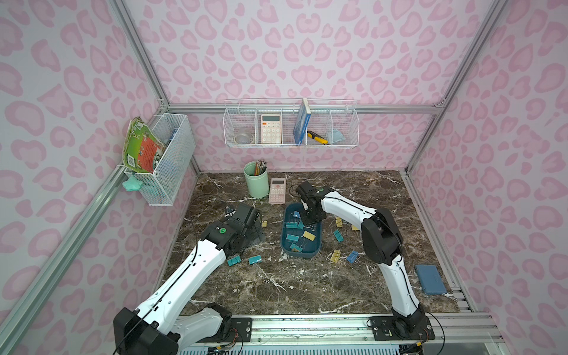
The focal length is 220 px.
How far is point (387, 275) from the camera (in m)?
0.614
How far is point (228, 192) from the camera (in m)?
1.145
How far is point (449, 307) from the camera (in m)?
0.794
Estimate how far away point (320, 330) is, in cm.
76.2
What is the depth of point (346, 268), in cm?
88.6
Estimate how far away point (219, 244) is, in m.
0.501
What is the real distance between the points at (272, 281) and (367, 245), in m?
0.436
